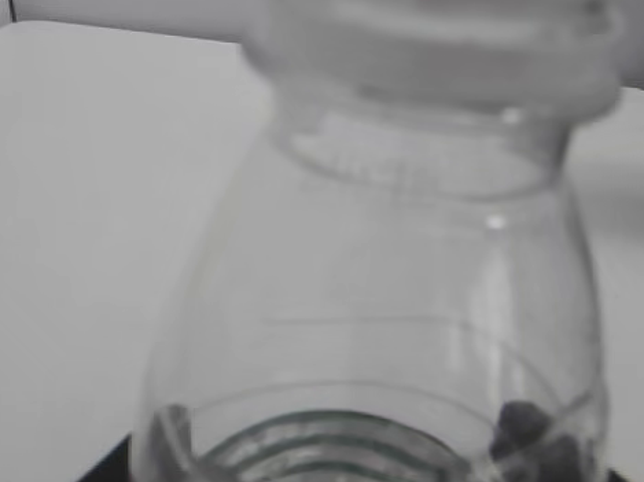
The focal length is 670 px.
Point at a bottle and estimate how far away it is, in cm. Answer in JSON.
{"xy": [371, 345], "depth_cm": 26.6}
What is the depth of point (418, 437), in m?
0.228
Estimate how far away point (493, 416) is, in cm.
24.4
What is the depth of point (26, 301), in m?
0.284
